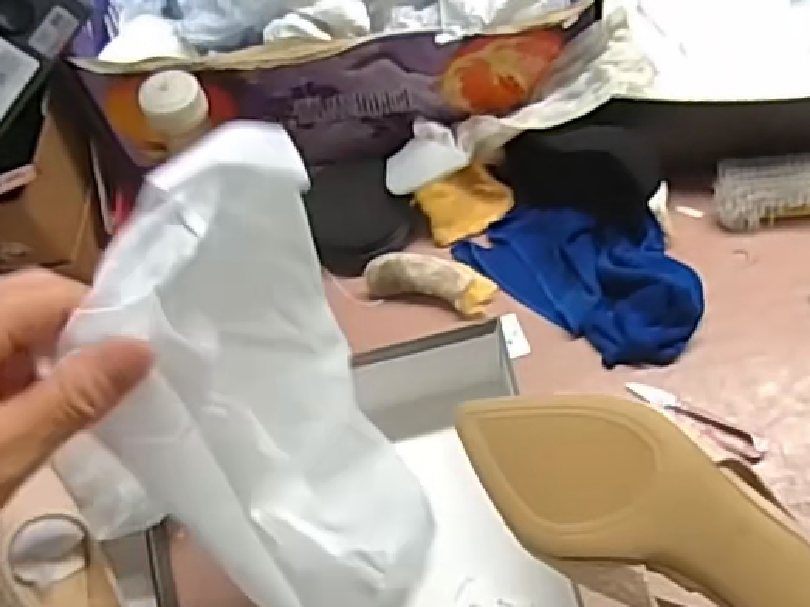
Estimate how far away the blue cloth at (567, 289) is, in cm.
68.1
